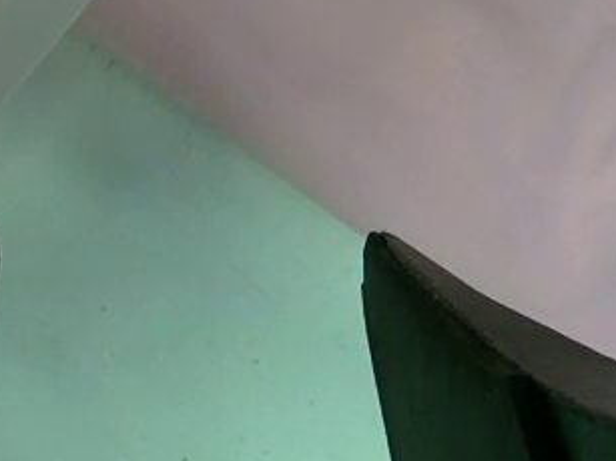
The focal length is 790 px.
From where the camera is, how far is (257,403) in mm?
314

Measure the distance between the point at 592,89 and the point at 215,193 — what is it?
0.15m

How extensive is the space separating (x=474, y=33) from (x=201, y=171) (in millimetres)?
105

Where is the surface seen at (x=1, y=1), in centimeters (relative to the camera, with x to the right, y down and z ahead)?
(-5.0, -3.7, 12.0)

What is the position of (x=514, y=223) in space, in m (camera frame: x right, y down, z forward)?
(0.079, -0.004, 0.318)

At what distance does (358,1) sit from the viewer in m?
0.25

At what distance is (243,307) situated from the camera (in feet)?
0.95

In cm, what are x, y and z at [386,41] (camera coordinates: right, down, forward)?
(2.6, -6.3, 26.1)

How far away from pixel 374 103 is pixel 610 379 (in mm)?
194

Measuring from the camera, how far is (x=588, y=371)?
8.8 centimetres

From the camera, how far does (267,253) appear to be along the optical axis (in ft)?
0.93

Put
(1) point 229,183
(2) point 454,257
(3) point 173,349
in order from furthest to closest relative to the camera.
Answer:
1. (2) point 454,257
2. (3) point 173,349
3. (1) point 229,183

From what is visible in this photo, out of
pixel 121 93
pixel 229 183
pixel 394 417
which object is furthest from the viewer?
pixel 229 183

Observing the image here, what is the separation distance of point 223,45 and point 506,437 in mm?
182

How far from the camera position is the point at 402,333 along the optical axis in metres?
0.13

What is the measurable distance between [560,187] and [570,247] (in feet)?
0.10

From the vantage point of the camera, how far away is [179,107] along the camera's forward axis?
0.24 metres

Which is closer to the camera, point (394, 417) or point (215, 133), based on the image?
point (394, 417)

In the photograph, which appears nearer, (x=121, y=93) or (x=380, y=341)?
(x=380, y=341)

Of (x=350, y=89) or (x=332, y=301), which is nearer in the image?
(x=350, y=89)

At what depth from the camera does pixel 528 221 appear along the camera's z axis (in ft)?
1.05

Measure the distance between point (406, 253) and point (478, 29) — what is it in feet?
0.53

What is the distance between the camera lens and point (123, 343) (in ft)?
0.91
